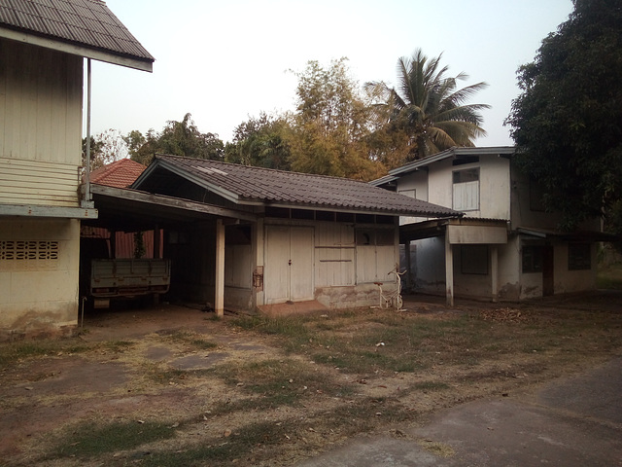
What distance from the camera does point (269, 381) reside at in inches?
231

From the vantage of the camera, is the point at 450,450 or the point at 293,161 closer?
the point at 450,450

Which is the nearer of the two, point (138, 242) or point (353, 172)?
point (138, 242)

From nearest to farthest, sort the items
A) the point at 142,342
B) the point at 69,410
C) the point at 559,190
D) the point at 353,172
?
the point at 69,410
the point at 142,342
the point at 559,190
the point at 353,172

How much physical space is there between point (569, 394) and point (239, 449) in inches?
163

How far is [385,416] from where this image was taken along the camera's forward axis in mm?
4684

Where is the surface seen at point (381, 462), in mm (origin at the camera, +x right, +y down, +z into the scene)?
(563, 1828, 3652)

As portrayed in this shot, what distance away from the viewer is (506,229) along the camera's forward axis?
604 inches

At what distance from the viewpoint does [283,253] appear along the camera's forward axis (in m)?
11.2

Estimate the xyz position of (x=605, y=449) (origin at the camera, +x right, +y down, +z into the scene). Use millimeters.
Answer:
(2554, 1864, 3959)

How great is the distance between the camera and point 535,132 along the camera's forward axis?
45.0 ft

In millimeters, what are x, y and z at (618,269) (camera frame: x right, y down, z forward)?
(18625, 2207, 27688)

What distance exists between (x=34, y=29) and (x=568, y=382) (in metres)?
9.36

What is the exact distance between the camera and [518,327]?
1045 centimetres

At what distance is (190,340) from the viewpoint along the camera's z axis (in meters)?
8.62

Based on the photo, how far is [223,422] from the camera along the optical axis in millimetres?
4461

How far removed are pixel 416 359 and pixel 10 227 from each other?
23.6 ft

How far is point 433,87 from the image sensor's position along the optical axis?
1032 inches

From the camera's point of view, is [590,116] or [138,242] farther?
[138,242]

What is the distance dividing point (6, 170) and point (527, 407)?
27.9ft

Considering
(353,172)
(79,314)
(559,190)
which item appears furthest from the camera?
(353,172)

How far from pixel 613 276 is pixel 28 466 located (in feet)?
93.0

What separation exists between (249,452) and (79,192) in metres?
6.53
